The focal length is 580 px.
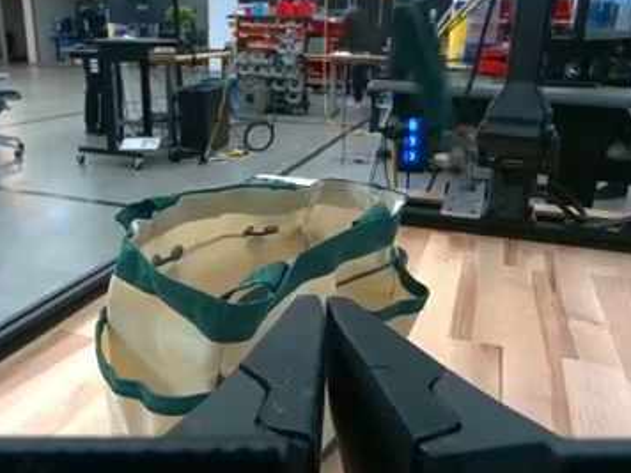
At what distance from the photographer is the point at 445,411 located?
6.6 cm

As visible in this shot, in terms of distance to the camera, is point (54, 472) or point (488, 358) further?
point (488, 358)

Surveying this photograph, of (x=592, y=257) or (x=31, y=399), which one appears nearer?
(x=31, y=399)

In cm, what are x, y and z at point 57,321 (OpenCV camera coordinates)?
(-23.4, 7.7, 50.5)

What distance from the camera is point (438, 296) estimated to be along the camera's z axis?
1.957 feet

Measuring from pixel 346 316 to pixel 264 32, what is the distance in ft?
14.969

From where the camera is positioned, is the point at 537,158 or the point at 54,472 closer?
the point at 54,472

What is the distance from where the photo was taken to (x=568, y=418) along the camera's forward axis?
422mm

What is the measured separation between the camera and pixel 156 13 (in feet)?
12.698

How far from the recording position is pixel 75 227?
2.750 m

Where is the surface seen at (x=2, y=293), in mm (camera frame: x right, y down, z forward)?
(-1208, 219, 2127)

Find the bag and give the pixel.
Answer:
(252, 294)

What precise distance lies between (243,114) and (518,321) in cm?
408.1

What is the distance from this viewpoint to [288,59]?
4352 millimetres

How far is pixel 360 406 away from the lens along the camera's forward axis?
0.081 metres

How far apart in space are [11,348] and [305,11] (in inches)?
168.34

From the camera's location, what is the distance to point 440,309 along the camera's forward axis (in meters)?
0.573
